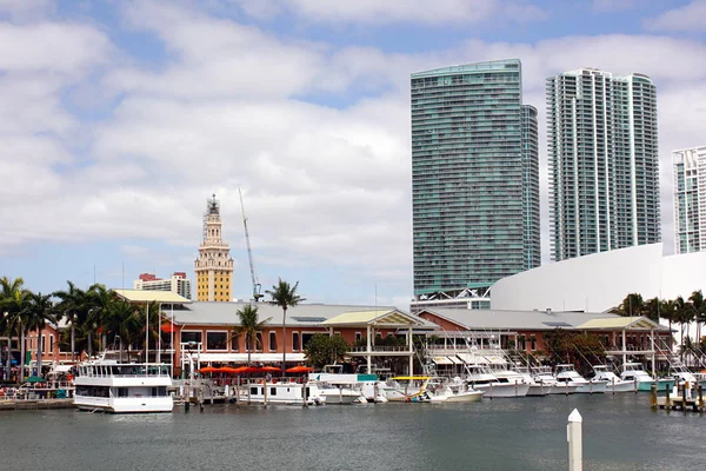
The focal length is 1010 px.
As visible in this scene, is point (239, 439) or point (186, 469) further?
point (239, 439)

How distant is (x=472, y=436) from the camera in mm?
78250

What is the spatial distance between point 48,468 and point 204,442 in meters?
14.0

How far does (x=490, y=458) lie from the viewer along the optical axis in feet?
217

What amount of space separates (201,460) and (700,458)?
32061mm

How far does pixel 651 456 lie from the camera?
6631 cm

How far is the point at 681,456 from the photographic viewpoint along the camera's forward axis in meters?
66.1

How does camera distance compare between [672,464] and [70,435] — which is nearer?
[672,464]

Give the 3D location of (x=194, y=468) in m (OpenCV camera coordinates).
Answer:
(-9.76, 14.33, 62.53)

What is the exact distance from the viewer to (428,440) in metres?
75.3

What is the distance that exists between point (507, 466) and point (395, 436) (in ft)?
55.4

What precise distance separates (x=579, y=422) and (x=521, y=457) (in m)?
35.0

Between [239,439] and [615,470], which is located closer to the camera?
[615,470]

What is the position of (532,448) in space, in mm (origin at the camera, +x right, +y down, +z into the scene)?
(12615, 14932, 71312)

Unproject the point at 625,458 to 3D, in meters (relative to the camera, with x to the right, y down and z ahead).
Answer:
(17.51, 14.33, 65.19)

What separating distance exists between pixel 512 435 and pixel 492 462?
1503 centimetres

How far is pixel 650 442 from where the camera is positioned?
73750 mm

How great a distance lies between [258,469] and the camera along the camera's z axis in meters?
62.3

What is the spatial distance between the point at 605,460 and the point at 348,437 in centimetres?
2097

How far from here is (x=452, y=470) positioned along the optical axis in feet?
202

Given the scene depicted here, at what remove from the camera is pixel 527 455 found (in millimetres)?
67625
